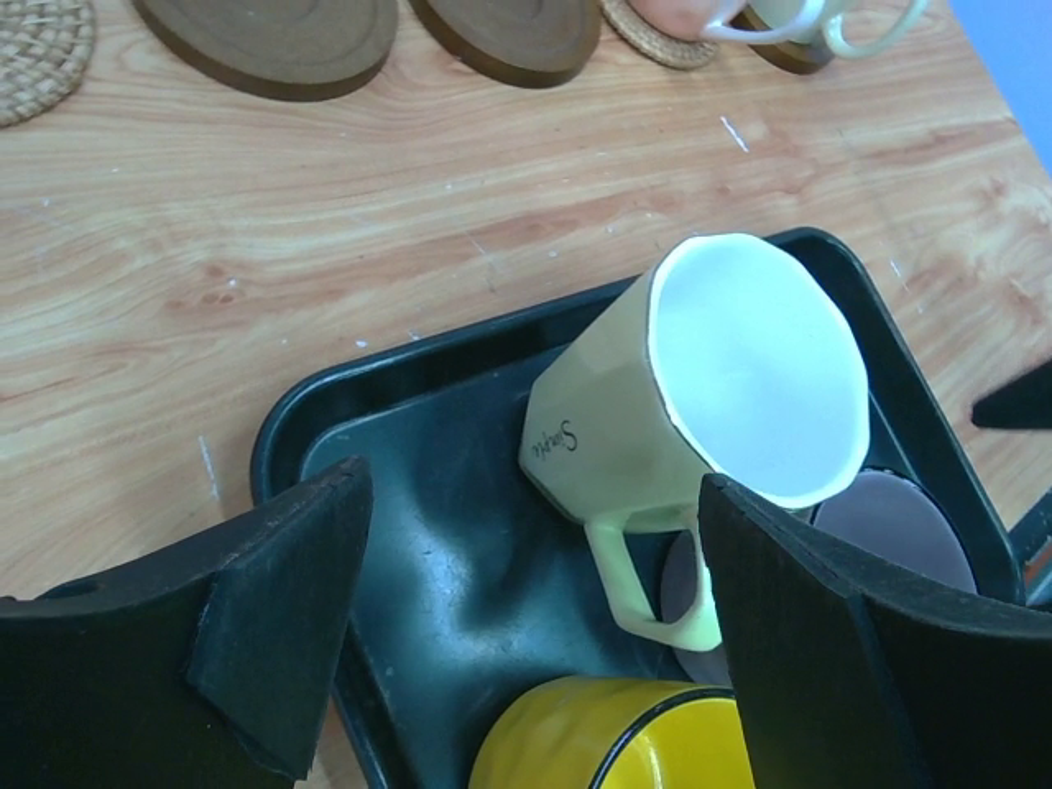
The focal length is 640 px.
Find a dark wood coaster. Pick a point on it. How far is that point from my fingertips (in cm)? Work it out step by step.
Where the fingertips would meet: pixel (532, 480), depth: about 14.9 cm
Dark wood coaster: pixel (298, 50), depth: about 26.6 cm
Forward = object depth - fingertip depth = 26.6 - 14.9 = 11.7 cm
Right of the fingertips: about -9.9 cm
Down from the fingertips: about -16.5 cm
Distance = sqrt(forward^2 + right^2 + down^2) = sqrt(11.7^2 + (-9.9)^2 + (-16.5)^2) = 22.5 cm
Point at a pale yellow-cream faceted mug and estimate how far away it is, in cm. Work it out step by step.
Position in the image: (725, 369)
Edge pixels: (590, 548), (834, 304)
Span in pixels = sqrt((834 - 590)^2 + (548 - 304)^2) = 345 px
Actual span: about 11.3 cm
Distance = focal length * actual span / span in pixels = 640 * 11.3 / 345 = 21.0 cm
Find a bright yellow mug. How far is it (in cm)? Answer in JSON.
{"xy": [576, 732], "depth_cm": 17.7}
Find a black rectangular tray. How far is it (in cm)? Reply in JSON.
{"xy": [480, 604], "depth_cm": 23.9}
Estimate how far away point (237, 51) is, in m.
0.253
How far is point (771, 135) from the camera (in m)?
0.408
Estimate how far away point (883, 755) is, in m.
0.070
